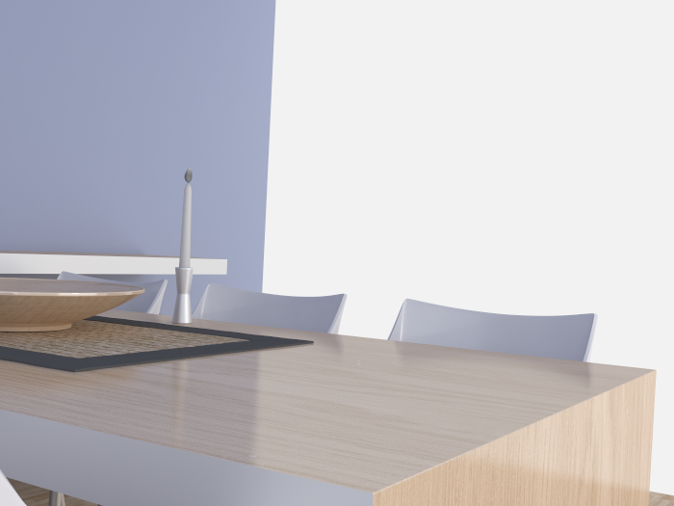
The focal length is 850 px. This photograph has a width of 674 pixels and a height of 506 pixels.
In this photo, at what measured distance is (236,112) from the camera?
166 inches

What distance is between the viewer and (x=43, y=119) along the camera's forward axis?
321 centimetres

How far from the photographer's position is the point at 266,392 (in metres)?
1.03

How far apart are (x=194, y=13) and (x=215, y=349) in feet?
9.34

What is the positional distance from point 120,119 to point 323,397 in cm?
278

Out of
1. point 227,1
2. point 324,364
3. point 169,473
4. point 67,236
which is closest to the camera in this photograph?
point 169,473

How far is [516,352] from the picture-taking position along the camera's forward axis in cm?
189

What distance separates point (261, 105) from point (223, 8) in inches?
20.8

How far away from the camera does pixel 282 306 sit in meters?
2.24

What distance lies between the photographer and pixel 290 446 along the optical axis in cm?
76

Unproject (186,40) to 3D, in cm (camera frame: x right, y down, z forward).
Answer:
(-69, -96, 387)

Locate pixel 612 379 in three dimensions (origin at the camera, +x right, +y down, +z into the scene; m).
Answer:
(0.42, 0.19, 1.33)

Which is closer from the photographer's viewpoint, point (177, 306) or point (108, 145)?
point (177, 306)

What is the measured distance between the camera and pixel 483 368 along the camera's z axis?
137 centimetres

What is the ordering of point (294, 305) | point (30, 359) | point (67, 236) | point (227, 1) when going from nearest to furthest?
point (30, 359)
point (294, 305)
point (67, 236)
point (227, 1)

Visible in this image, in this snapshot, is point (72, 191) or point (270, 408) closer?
point (270, 408)

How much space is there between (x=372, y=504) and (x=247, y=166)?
3764mm

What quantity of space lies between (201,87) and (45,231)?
44.4 inches

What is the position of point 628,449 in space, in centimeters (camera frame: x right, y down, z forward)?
(45, 30, 133)

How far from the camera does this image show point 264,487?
675 millimetres

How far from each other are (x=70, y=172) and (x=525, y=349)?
6.96 ft

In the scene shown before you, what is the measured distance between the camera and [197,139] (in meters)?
3.97

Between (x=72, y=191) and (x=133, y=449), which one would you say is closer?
(x=133, y=449)
